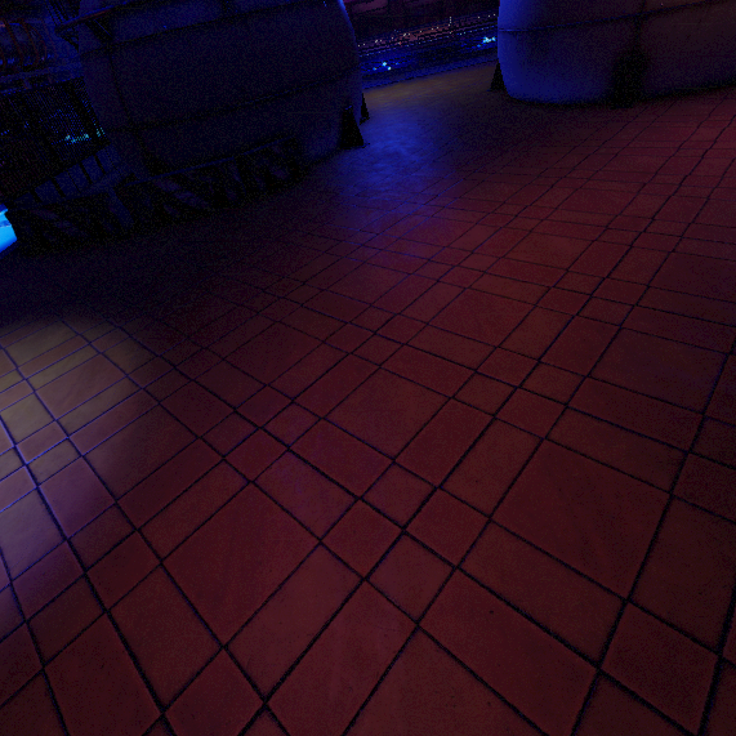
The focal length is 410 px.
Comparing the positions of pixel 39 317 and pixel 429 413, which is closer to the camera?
pixel 429 413

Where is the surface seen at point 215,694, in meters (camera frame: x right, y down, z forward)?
(-0.91, 1.95, 2.39)

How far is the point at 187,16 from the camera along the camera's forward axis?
8.70m

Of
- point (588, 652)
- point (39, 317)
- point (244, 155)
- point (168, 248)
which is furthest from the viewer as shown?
point (244, 155)

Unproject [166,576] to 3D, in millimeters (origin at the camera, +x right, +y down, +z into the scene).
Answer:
(-1501, 1559, 2989)

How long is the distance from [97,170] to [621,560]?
15.9 m

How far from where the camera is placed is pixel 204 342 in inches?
211

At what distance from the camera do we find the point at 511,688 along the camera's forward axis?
88.0 inches

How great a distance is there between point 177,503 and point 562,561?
3012 mm

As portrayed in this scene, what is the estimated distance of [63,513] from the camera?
11.7ft

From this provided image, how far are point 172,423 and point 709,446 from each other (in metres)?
4.74

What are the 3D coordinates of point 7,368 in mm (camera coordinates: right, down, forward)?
(-5095, 7, 5646)

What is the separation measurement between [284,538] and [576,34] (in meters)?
13.1

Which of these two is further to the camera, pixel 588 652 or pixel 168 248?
pixel 168 248

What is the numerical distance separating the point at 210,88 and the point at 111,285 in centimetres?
528

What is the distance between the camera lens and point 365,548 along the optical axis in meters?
2.94

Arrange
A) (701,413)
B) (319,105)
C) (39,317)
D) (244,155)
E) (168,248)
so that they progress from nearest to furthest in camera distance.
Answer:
(701,413) → (39,317) → (168,248) → (244,155) → (319,105)

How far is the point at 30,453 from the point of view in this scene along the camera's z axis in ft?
13.9

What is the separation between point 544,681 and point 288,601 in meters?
1.59

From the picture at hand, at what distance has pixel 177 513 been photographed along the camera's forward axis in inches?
134

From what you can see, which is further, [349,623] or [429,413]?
[429,413]

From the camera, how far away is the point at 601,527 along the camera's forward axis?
111 inches

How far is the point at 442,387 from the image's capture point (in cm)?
406
